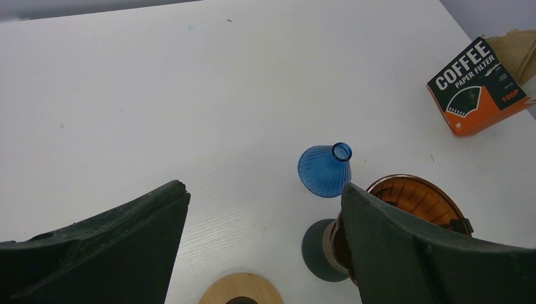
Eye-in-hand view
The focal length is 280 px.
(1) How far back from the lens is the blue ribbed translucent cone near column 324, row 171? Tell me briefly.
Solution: Depth: 0.429 metres.
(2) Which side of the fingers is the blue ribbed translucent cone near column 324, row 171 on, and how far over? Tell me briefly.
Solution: Looks like 0.085 metres right.
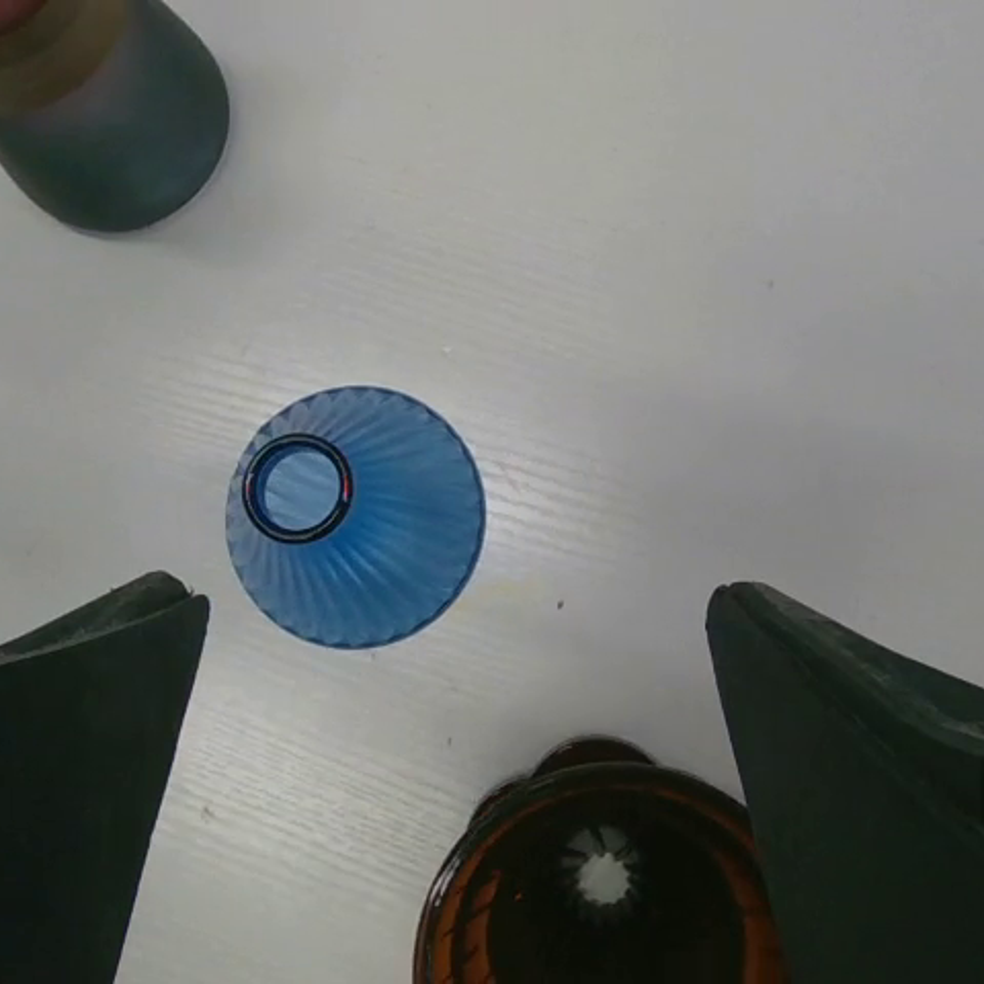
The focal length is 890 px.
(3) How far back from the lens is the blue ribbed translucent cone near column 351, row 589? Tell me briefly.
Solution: Depth: 0.311 metres.
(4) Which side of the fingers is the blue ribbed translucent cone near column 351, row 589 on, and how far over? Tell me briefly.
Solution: Looks like 0.039 metres left.
